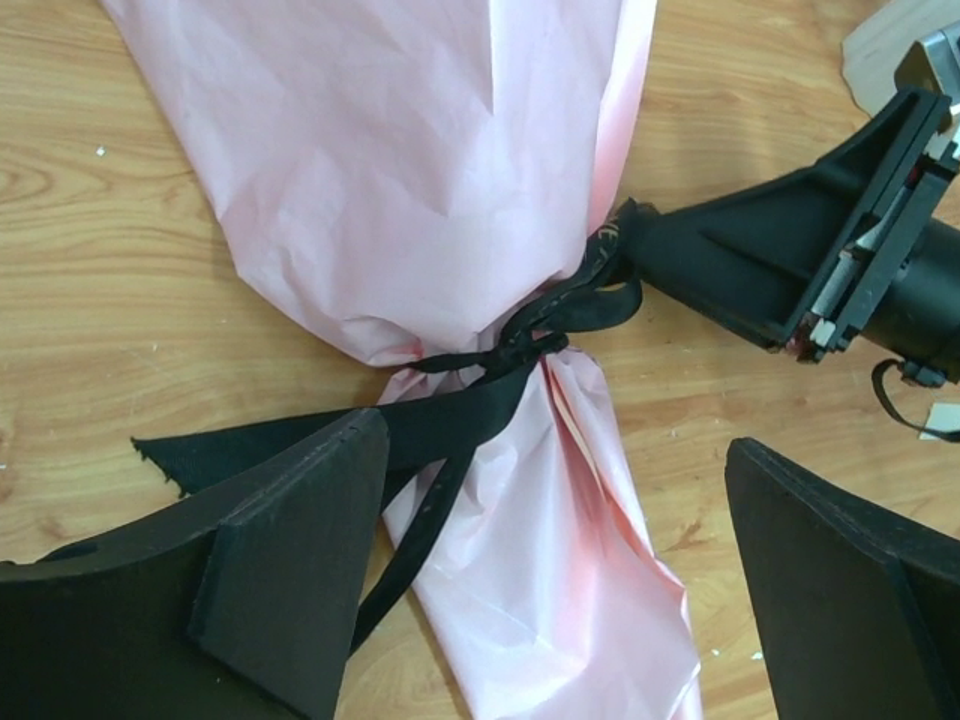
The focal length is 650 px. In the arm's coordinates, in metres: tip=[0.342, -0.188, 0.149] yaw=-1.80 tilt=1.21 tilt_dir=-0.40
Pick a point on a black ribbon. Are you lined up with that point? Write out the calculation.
Black ribbon: at (444, 423)
Going straight down, the gripper lands at: (432, 491)
Gap right in the picture ≈ -0.001 m
Gap up in the picture ≈ 0.022 m
Picture right, in the arm's axes = (cos(yaw), sin(yaw)) = (cos(-1.80), sin(-1.80)) = (-0.227, -0.974)
Picture up, in the arm's axes = (-sin(yaw), cos(yaw)) = (0.974, -0.227)
Move = gap right × picture right + gap up × picture up = -0.001 × (-0.227, -0.974) + 0.022 × (0.974, -0.227) = (0.022, -0.004) m
Goal = tip + move = (0.342, -0.188) + (0.022, -0.004) = (0.364, -0.192) m
Length of the move = √(0.022² + (-0.004)²) = 0.022 m
Lined up (within 0.02 m)? 0.022 ≥ 0.02, so no
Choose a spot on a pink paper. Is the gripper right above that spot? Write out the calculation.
Pink paper: at (405, 131)
Going straight down, the gripper lands at: (432, 491)
Gap right in the picture ≈ -0.035 m
Gap up in the picture ≈ 0.100 m
Picture right, in the arm's axes = (cos(yaw), sin(yaw)) = (cos(-1.80), sin(-1.80)) = (-0.227, -0.974)
Picture up, in the arm's axes = (-sin(yaw), cos(yaw)) = (0.974, -0.227)
Move = gap right × picture right + gap up × picture up = -0.035 × (-0.227, -0.974) + 0.100 × (0.974, -0.227) = (0.105, 0.011) m
Goal = tip + move = (0.342, -0.188) + (0.105, 0.011) = (0.447, -0.177) m
Length of the move = √(0.105² + 0.011²) = 0.106 m
Lined up (within 0.02 m)? 0.106 ≥ 0.02, so no
